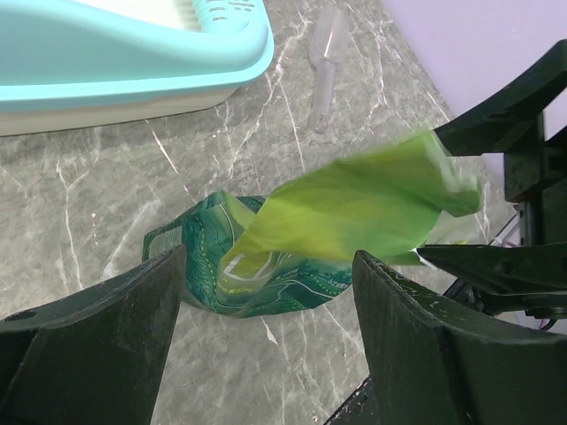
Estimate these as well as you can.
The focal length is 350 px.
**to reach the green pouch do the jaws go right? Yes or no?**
yes

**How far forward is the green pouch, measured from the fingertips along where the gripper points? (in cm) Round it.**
Approx. 5 cm.

